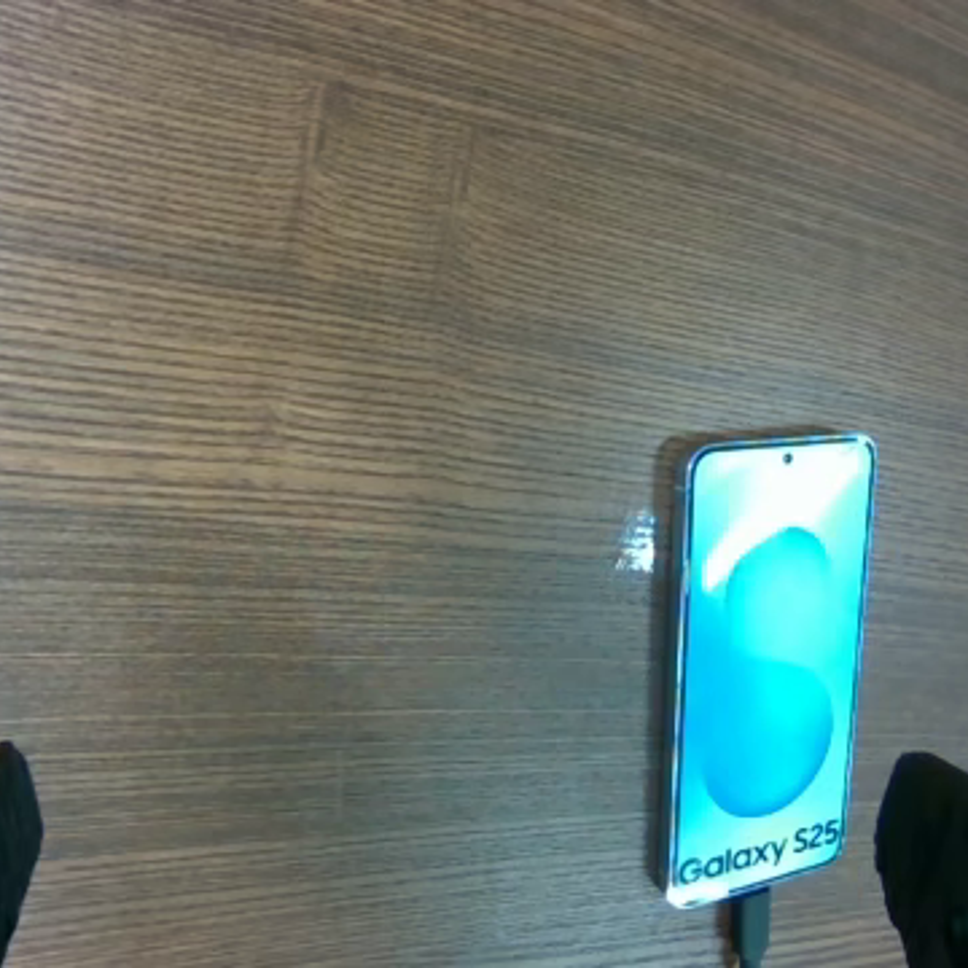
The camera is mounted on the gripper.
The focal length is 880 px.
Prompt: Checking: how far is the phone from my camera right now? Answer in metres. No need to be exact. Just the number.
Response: 0.26

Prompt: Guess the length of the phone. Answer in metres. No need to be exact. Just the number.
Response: 0.14

